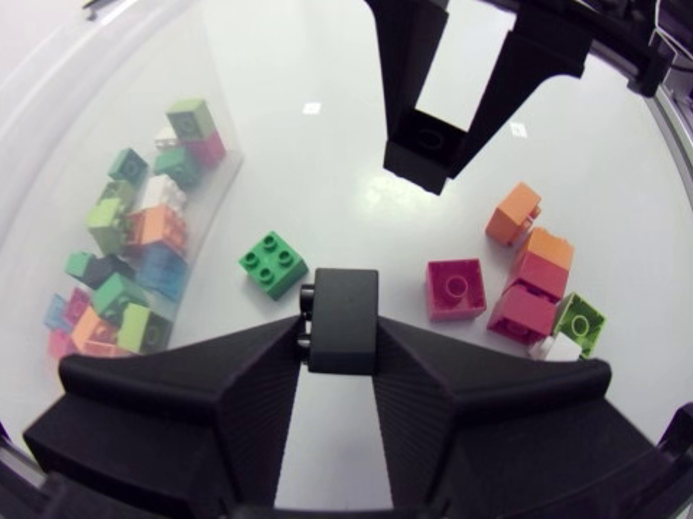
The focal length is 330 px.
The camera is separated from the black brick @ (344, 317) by 3.9in.
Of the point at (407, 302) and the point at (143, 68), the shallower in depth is the point at (143, 68).
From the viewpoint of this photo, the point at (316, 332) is 3.8in away.
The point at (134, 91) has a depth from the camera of 4.9in.
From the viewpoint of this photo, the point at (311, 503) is 6.1in away.
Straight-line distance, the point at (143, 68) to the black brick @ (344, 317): 6.1in.
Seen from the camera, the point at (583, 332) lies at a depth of 6.2in.
